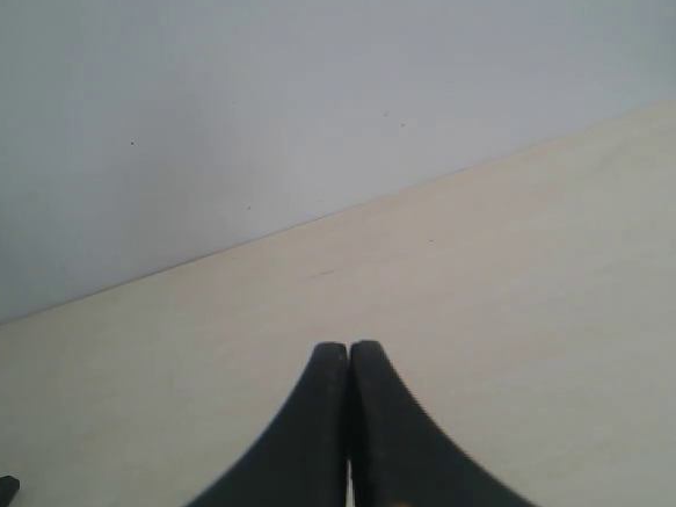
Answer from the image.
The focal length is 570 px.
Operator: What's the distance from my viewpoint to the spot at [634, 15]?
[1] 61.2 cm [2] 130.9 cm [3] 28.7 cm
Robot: 1
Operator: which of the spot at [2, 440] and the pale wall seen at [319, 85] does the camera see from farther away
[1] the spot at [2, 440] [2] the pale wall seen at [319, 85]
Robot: 2
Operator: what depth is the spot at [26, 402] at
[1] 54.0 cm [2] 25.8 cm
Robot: 1
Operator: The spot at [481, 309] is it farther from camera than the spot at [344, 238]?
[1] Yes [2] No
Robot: 2
